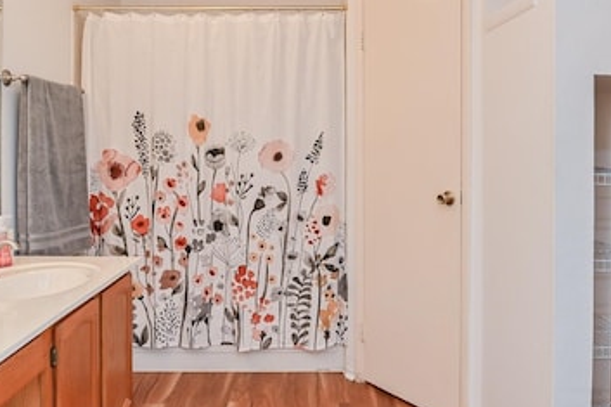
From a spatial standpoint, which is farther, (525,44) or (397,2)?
(397,2)

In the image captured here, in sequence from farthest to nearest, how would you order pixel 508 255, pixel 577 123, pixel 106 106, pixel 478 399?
1. pixel 106 106
2. pixel 478 399
3. pixel 508 255
4. pixel 577 123

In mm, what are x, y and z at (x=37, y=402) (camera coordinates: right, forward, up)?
(-762, 1496, -558)

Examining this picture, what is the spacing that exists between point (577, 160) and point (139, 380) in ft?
8.21

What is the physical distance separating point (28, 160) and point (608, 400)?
258 cm

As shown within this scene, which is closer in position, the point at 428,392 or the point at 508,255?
the point at 508,255

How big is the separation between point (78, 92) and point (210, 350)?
162cm

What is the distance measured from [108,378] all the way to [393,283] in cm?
139

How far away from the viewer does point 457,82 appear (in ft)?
7.37

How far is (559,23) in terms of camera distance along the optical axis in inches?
58.3

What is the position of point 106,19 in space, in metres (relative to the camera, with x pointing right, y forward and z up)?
(-1.12, 2.76, 1.04)

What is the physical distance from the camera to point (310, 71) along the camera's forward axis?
281cm

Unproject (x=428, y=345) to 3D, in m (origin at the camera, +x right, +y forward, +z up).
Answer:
(0.59, 2.48, -0.67)

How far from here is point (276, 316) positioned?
294 centimetres

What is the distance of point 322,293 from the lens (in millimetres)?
2907

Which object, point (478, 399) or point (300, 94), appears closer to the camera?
point (478, 399)

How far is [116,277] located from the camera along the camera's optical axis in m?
1.96

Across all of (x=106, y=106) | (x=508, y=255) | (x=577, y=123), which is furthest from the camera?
(x=106, y=106)

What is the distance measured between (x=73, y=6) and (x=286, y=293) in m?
1.98

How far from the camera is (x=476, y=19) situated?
215cm

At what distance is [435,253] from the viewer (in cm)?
241

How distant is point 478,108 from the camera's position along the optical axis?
2188 millimetres

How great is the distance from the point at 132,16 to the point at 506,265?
91.4 inches
